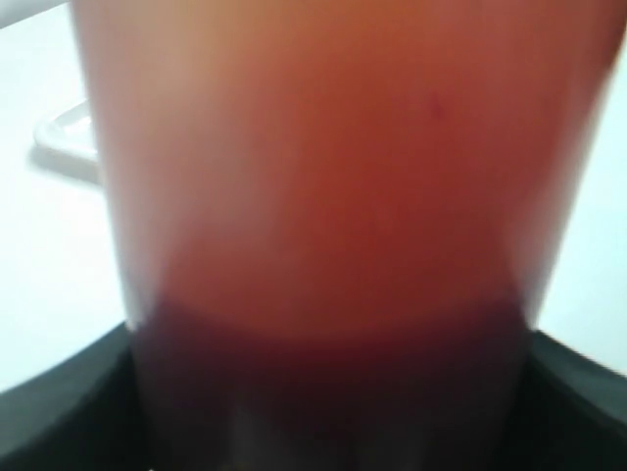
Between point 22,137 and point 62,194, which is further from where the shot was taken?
Point 22,137.
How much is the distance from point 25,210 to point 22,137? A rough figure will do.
Roughly 0.08 m.
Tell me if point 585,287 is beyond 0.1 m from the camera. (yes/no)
Yes.
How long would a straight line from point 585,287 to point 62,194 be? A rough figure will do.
Roughly 0.26 m.
